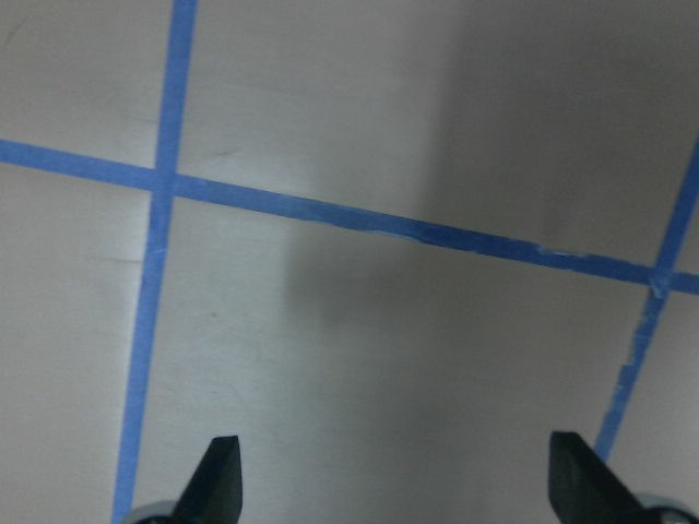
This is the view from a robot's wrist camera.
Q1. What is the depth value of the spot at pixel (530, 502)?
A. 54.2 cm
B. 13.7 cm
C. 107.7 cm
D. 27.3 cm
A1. D

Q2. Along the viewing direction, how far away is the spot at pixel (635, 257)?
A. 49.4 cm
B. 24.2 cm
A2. B

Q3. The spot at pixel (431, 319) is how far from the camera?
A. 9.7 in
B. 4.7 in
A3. A

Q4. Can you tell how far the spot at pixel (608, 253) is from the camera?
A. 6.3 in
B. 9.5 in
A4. B

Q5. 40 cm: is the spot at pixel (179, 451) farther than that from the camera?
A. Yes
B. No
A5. B

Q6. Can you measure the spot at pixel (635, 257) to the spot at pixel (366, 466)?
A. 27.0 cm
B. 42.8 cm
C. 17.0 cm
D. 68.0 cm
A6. C

